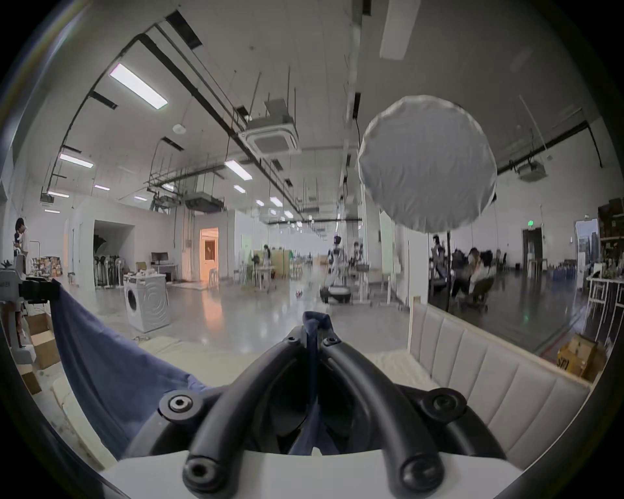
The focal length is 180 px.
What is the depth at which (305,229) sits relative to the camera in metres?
7.16

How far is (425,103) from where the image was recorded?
0.59 meters

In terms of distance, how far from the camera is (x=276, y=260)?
6.88m

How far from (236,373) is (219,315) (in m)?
2.76

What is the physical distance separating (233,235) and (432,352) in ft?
23.59

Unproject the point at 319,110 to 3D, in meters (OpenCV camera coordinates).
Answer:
(0.204, -3.934, 4.277)

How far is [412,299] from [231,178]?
803.7 centimetres

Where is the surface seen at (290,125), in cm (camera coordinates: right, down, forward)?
(-37.2, -212.9, 269.4)

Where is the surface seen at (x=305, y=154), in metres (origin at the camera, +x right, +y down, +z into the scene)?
(-0.234, -3.648, 6.473)

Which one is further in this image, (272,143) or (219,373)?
(272,143)

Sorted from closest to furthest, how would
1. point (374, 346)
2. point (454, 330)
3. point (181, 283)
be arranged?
1. point (454, 330)
2. point (374, 346)
3. point (181, 283)

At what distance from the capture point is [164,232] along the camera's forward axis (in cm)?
600.1

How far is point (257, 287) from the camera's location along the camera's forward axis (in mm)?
5945

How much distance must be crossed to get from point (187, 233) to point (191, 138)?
12.481ft

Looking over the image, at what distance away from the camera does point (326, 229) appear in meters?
7.17

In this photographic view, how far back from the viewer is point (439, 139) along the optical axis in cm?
67.6

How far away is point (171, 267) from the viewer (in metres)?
5.89

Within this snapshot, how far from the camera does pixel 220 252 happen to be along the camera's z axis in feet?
22.25

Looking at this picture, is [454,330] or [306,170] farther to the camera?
[306,170]

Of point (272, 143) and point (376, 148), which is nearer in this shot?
point (376, 148)

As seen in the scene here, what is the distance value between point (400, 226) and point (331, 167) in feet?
14.98

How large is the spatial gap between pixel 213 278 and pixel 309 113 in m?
6.47

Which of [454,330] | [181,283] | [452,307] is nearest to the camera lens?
[454,330]
